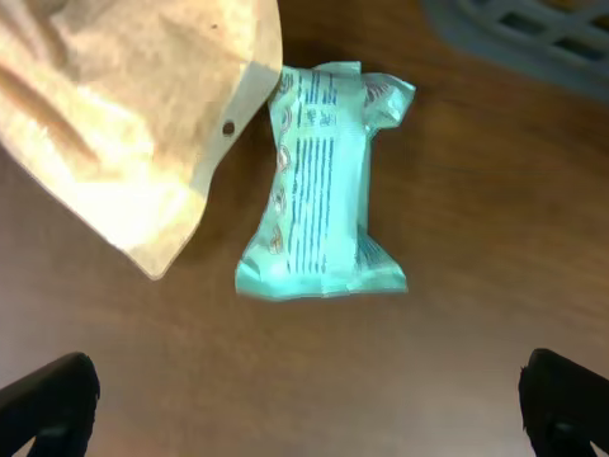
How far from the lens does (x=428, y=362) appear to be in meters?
0.227

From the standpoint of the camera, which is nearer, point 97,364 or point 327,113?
point 327,113

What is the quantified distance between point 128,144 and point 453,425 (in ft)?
0.733

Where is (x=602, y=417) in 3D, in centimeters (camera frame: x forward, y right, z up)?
(6.7, 5.1, -3.2)

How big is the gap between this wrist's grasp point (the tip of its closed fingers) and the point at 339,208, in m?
0.097

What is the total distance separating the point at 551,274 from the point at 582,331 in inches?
1.61

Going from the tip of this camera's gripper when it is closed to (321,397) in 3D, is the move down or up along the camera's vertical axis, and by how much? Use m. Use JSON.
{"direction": "down", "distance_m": 0.056}

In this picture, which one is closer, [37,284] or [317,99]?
[317,99]

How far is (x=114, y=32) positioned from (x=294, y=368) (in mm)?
180

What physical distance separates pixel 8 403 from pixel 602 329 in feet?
0.966

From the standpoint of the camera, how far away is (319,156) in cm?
17.9

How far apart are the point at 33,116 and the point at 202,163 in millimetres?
76

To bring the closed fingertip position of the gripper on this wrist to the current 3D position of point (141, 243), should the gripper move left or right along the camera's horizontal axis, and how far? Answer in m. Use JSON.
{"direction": "left", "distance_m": 0.079}

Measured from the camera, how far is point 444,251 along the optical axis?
0.767 ft

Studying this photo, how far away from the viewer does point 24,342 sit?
19.8 cm

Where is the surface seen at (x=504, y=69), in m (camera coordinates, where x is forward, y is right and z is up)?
(0.249, 0.124, 0.099)

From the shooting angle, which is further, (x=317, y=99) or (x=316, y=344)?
(x=316, y=344)

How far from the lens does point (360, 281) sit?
192 millimetres

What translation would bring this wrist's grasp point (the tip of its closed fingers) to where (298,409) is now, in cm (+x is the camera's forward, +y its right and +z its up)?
(12.0, -0.6, -6.1)

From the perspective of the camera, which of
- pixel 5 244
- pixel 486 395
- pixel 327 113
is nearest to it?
pixel 327 113

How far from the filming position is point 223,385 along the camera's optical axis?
0.210 meters

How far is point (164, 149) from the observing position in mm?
187

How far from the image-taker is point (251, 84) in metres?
0.190

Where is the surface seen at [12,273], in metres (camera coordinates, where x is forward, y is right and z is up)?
(0.200, -0.138, -0.021)

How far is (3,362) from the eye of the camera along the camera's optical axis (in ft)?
0.644

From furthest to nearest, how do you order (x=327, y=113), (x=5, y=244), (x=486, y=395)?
(x=486, y=395), (x=5, y=244), (x=327, y=113)

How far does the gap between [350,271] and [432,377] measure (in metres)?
0.091
